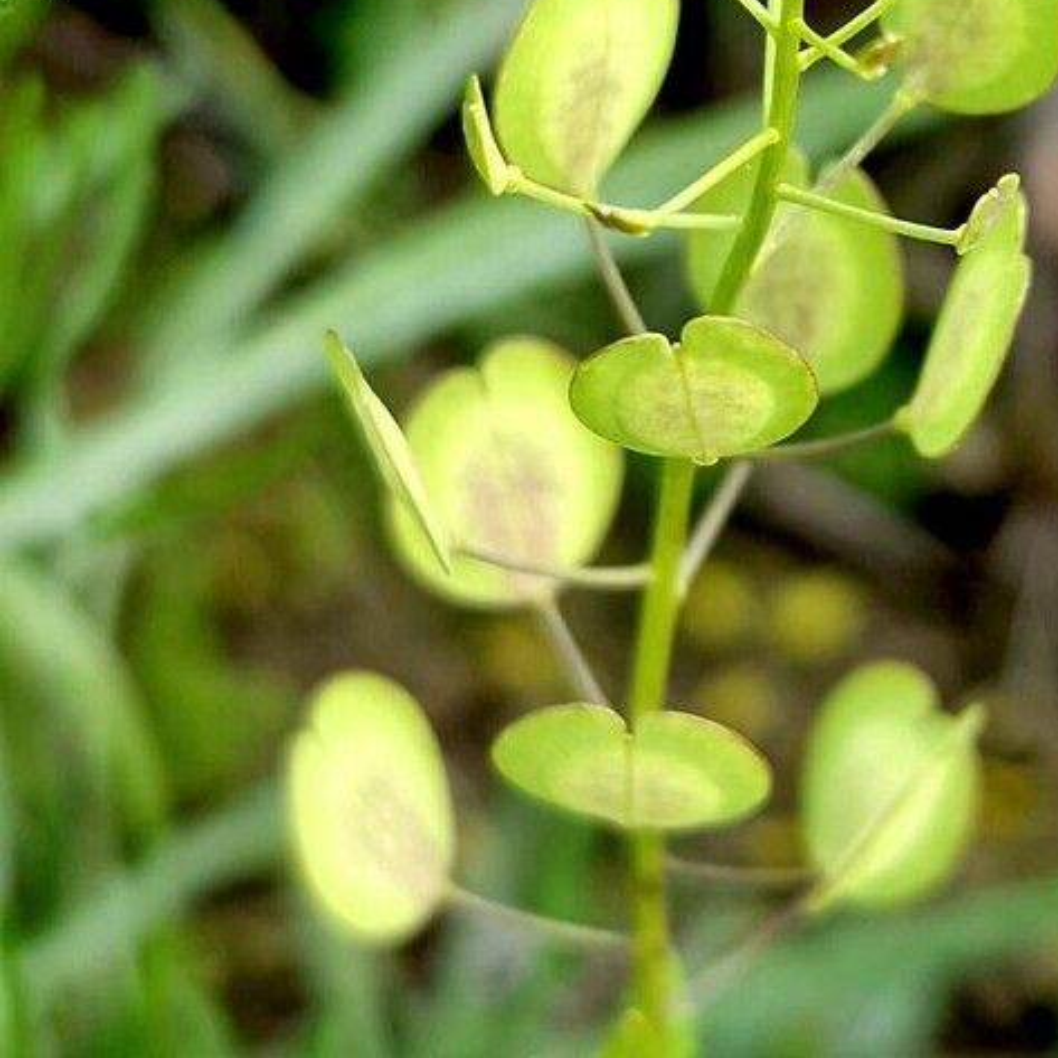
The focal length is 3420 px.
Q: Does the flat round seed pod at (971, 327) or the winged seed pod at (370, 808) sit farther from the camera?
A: The winged seed pod.
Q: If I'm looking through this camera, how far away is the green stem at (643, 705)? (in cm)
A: 14 cm.
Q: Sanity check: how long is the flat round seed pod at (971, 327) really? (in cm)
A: 1 cm.
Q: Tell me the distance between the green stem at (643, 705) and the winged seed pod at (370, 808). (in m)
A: 0.02 m.
